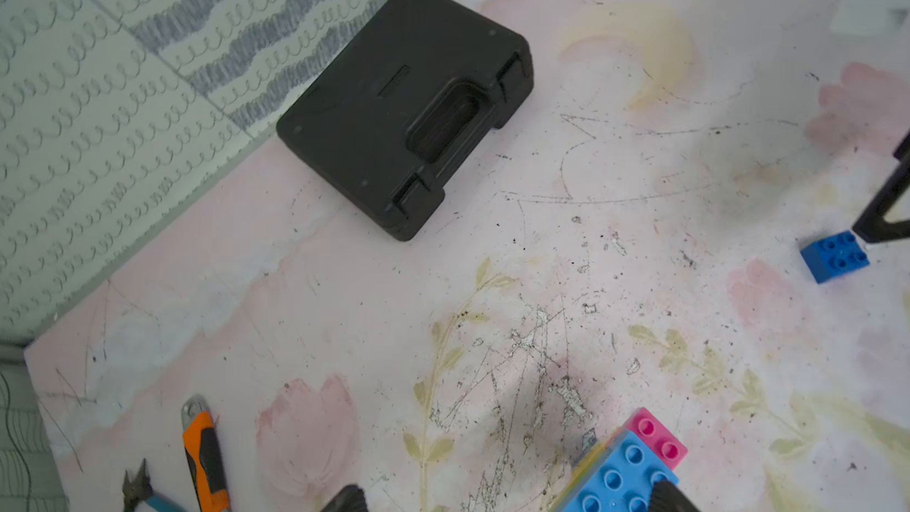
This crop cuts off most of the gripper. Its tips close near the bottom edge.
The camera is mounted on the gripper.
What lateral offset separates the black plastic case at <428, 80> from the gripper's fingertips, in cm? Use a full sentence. Lining my fingers up with the black plastic case at <428, 80> takes a sideways move of 8.0 cm left.
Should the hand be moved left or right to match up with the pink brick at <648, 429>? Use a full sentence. The lateral correction needed for the pink brick at <648, 429> is to the right.
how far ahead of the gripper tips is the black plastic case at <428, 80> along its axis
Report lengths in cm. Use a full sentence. The approach-axis offset between the TCP and the black plastic case at <428, 80> is 36.7 cm.
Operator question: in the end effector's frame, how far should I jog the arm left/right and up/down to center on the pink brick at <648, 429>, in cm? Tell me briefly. Move 8.0 cm right and 7.0 cm down.
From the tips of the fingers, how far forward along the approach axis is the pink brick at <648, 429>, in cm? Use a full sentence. The remaining forward travel before the fingers are even with the pink brick at <648, 429> is 9.3 cm.
